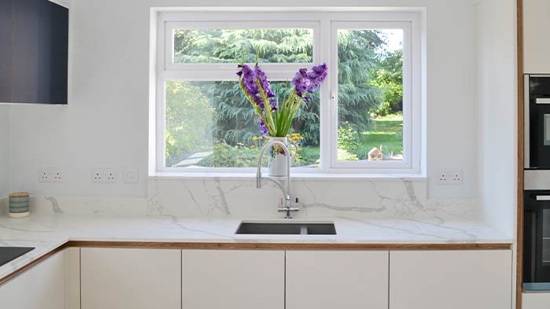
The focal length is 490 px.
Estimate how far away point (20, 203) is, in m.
2.76
